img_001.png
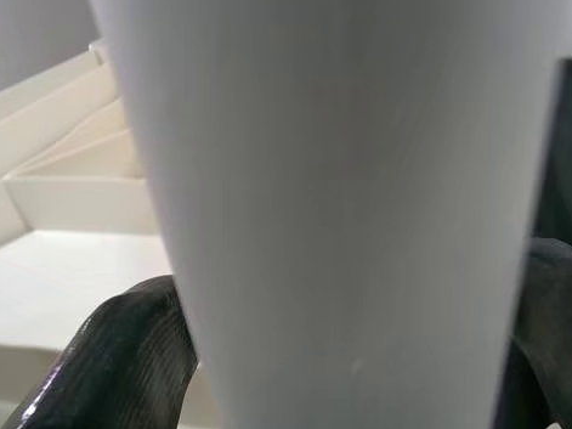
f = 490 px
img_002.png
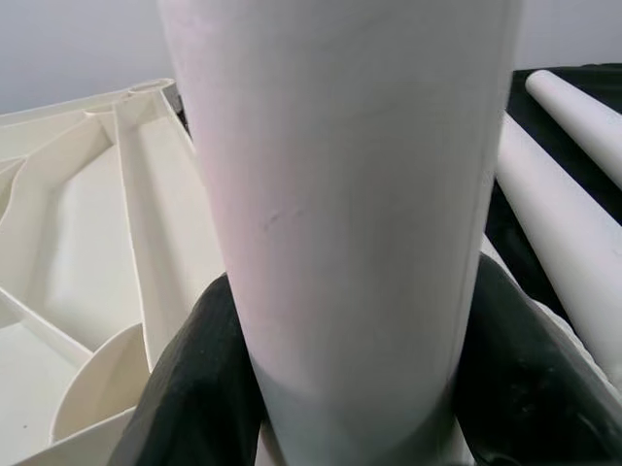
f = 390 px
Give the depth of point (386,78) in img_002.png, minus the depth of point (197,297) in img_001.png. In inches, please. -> -0.8 inches
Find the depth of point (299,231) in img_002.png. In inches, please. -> 2.1 inches
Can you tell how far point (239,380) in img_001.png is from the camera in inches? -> 2.7 inches
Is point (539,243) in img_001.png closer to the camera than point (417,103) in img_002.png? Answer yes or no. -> no
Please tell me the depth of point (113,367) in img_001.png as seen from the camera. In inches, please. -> 2.4 inches
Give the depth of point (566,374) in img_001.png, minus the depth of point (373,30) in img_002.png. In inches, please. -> 0.9 inches
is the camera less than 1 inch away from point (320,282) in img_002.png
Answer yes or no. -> no
